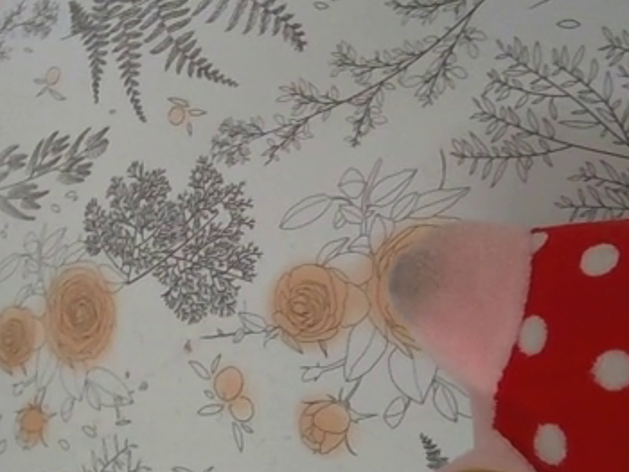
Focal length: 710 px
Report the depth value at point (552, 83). 21 centimeters
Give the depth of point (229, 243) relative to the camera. 25 centimeters
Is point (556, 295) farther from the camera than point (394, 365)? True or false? false
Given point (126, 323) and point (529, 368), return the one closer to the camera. point (529, 368)
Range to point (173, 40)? 27 centimeters
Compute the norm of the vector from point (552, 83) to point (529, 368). 9 centimeters
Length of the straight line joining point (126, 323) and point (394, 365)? 11 centimeters
